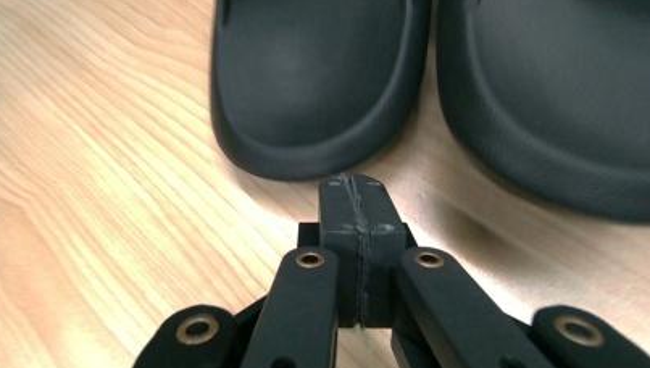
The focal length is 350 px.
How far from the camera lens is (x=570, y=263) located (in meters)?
0.116

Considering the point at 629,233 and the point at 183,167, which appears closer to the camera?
the point at 629,233

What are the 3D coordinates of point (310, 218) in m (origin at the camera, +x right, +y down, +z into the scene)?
(-0.006, 0.013, 0.137)

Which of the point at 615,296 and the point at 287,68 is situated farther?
the point at 287,68

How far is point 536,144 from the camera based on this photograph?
86 mm

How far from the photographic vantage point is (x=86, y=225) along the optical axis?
5.96 inches

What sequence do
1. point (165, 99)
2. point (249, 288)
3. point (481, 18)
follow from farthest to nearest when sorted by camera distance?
1. point (165, 99)
2. point (249, 288)
3. point (481, 18)

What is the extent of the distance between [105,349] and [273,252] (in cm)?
7.0

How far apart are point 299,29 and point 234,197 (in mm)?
78

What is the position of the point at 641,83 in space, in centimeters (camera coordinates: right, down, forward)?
(8.7, -2.8, 9.7)

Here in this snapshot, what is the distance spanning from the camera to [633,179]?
0.261ft

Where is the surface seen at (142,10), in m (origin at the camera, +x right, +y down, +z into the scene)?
(-0.114, -0.109, 0.217)

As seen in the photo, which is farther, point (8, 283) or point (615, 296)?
point (8, 283)

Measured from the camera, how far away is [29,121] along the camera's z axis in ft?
0.613

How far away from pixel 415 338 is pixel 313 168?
70 mm

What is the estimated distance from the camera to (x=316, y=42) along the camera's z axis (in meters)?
0.151

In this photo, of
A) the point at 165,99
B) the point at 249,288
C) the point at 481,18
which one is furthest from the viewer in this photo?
the point at 165,99

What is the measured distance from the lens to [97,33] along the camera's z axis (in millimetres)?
213

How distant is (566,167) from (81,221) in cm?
18.0

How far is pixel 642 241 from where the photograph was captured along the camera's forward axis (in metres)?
0.116

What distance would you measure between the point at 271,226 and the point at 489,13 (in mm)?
105

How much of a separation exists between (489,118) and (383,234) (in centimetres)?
4.5

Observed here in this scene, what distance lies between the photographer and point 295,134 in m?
0.138
